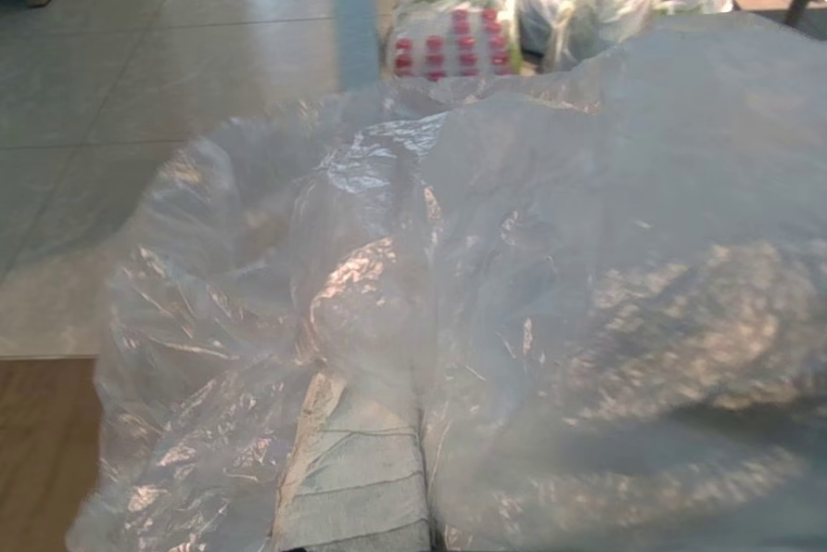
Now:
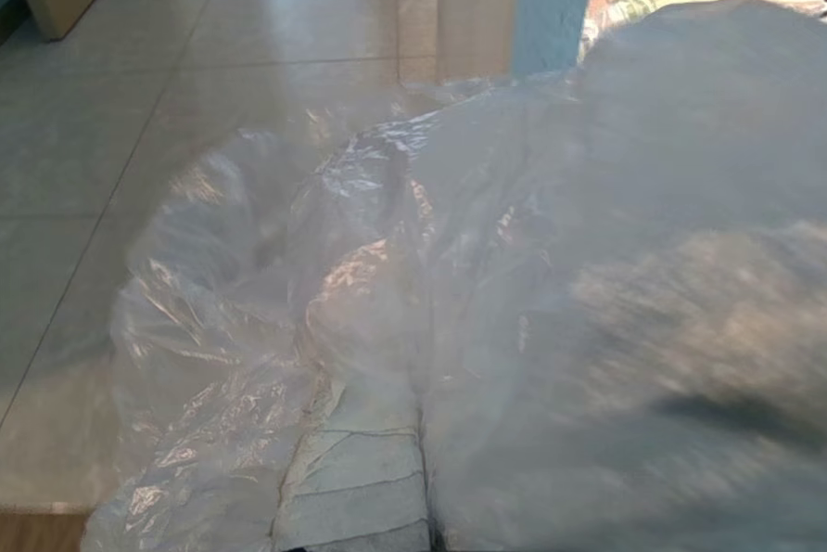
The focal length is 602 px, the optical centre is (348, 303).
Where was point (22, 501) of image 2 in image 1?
[8, 353]
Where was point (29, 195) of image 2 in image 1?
[14, 131]
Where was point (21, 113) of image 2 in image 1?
[7, 66]
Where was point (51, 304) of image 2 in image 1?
[33, 213]
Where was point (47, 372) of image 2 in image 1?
[30, 262]
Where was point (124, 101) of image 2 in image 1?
[101, 55]
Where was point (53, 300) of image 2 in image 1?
[35, 210]
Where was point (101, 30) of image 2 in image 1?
out of view
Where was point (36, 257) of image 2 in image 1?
[21, 178]
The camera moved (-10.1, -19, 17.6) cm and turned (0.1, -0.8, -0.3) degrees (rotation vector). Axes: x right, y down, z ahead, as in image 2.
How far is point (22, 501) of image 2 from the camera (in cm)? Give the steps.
Match in image 1: (8, 353)
Lens distortion: small
With the camera's turn undone = (8, 353) rotated by (-0.1, 0.8, 0.3) degrees = (19, 352)
Disparity in y = 352 − 501 = -149 px
Pixels from centre = 352 − 303 = 49 px
Depth = (focal length × move down − pixels from centre × move ahead) / disparity = (602 × (-19) − 49 × 17.6) / (-149) = (-11438 − 862.4) / (-149) = -12300.4 / (-149) = 82.6 cm
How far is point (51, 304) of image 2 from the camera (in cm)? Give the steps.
Match in image 1: (33, 213)
Lens distortion: small
With the camera's turn undone = (33, 213) rotated by (-0.1, 0.8, 0.3) degrees = (44, 213)
Disparity in y = 213 − 304 = -91 px
Pixels from centre = 213 − 303 = -90 px
Depth = (focal length × move down − pixels from centre × move ahead) / disparity = (602 × (-19) − (-90) × 17.6) / (-91) = (-11438 − (-1584)) / (-91) = -9854 / (-91) = 108.3 cm
